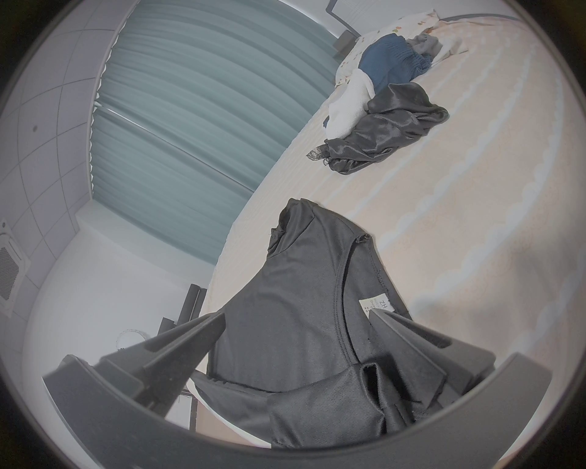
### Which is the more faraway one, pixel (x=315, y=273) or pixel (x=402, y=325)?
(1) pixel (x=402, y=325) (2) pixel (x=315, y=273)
(2) pixel (x=315, y=273)

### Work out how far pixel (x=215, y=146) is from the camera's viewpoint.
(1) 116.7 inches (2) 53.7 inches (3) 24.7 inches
(2) 53.7 inches

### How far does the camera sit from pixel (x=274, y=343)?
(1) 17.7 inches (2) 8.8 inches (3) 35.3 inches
(2) 8.8 inches

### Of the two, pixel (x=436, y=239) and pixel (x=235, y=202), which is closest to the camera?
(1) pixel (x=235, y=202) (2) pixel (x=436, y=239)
(2) pixel (x=436, y=239)

